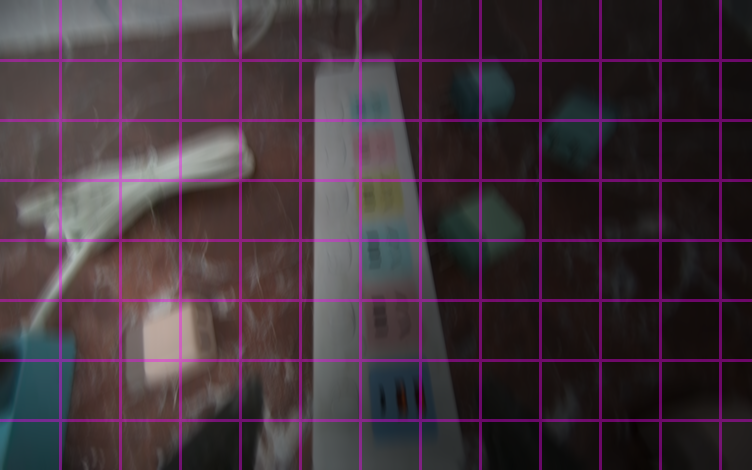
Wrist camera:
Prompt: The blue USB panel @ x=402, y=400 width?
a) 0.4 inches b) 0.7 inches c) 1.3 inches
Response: c

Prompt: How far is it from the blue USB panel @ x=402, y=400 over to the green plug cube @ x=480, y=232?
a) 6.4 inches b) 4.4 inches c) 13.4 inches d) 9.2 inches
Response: b

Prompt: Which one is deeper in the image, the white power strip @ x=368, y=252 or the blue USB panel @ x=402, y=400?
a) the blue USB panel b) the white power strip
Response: b

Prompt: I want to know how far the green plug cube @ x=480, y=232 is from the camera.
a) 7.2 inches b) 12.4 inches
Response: a

